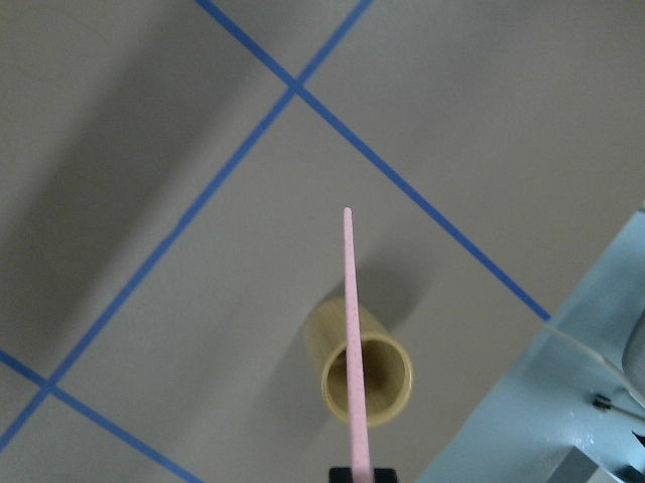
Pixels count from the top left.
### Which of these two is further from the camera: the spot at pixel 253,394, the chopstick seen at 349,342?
the spot at pixel 253,394

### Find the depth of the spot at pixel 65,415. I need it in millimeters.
481mm

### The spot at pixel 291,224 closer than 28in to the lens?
yes

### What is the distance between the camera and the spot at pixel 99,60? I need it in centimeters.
44.4cm

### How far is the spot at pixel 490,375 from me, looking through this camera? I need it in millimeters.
562mm

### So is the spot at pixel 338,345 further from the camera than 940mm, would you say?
no

